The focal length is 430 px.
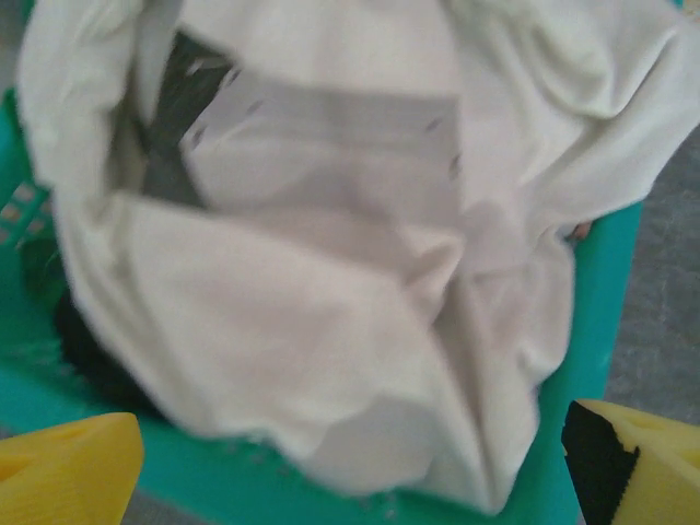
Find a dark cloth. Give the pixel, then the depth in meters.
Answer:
[93, 356], 0.164 meters

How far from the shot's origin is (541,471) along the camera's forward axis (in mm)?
142

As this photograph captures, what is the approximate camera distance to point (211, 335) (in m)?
0.142

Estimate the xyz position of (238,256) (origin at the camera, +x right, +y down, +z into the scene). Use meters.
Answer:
(-0.034, -0.002, 0.137)

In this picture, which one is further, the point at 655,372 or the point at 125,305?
the point at 655,372

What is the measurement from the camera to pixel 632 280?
26.9 centimetres

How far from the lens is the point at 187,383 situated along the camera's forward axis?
5.86 inches

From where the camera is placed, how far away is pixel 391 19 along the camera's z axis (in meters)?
0.124

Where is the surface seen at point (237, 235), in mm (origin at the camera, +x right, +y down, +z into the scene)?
(-34, -9, 136)

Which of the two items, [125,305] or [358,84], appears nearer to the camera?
[358,84]

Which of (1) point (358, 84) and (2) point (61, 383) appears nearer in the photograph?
(1) point (358, 84)

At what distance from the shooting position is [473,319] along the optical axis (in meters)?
0.146

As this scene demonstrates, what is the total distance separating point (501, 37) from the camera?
0.156 m

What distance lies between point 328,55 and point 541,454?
0.146 m

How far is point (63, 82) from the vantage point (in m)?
0.149

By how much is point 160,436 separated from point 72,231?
8.0cm

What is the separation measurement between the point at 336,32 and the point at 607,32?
0.098m

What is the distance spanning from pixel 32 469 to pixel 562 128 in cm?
18.7
